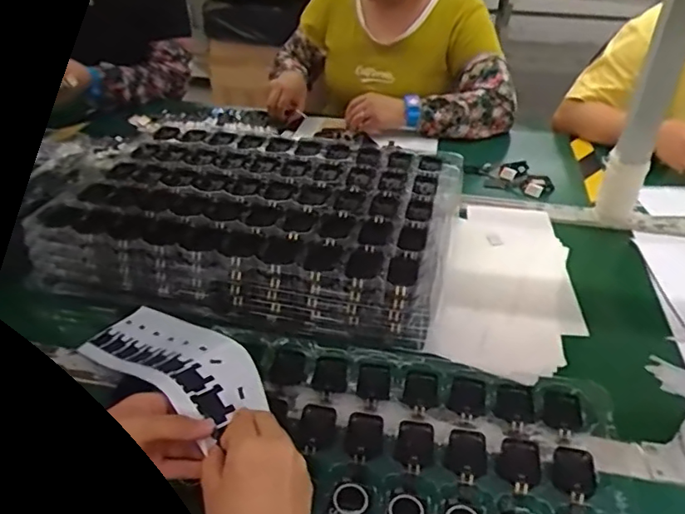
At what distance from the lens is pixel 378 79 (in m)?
1.16

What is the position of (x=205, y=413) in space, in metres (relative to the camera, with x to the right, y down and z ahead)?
(-0.110, 0.126, 0.446)

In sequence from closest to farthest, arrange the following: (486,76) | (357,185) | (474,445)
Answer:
(474,445), (357,185), (486,76)

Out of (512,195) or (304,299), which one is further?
(512,195)

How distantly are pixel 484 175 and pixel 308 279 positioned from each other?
51.0 centimetres

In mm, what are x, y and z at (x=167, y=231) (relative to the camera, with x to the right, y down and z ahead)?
(-211, -31, 668)

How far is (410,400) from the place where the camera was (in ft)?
1.87

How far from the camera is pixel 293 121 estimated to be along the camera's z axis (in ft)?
3.83

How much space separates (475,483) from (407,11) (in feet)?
3.03

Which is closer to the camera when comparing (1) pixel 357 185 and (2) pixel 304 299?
(2) pixel 304 299

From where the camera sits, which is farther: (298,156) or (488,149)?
(488,149)

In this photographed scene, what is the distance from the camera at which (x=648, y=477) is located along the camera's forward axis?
19.70 inches

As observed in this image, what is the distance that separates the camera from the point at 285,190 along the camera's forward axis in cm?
74.1

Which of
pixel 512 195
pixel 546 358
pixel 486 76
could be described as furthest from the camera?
pixel 486 76

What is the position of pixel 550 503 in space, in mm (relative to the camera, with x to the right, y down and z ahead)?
(172, 204, 458)

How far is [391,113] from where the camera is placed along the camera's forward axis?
1105 millimetres

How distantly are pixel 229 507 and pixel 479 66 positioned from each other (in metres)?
0.97

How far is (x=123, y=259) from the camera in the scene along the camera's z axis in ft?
2.14

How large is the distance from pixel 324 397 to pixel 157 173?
0.42 m

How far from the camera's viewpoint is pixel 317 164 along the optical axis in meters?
0.81

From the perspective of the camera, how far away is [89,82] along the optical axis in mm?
1144

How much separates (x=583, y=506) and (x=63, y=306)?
60.7 cm

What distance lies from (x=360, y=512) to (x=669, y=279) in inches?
21.37
